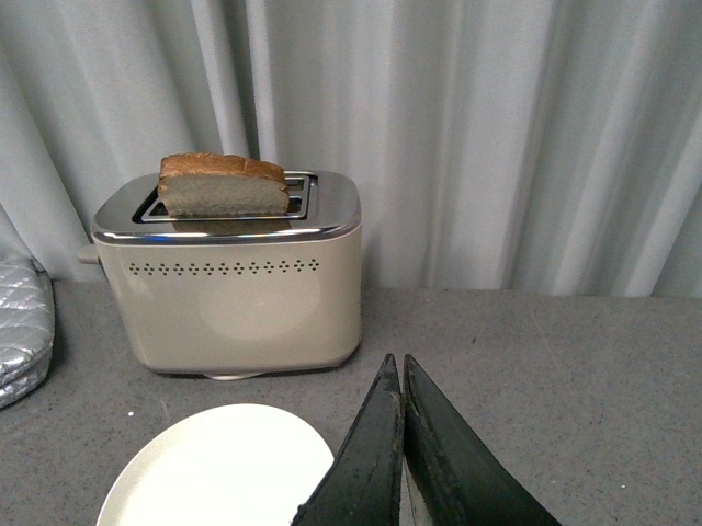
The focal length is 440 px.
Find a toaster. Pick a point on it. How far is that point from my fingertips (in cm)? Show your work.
Where the fingertips would meet: at (386, 366), depth ≈ 10.0 cm
Toaster: at (237, 278), depth ≈ 39.4 cm
Forward = object depth - fingertip depth = 39.4 - 10.0 = 29.4 cm
Right of the fingertips ≈ -11.1 cm
Down from the fingertips ≈ -1.3 cm
Total distance = √(forward² + right² + down²) = √(29.4² + (-11.1)² + (-1.3)²) = 31.5 cm
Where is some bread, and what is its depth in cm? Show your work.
Position in the image: (223, 185)
Edge pixels: (158, 185), (286, 185)
Apparent size = 286 - 158 = 128 px
Physical size ≈ 9.9 cm
Depth = focal length · physical size / apparent size = 440 · 9.9 / 128 = 34.0 cm
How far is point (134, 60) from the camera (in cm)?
46.3
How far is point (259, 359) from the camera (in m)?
0.450
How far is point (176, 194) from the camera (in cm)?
35.2
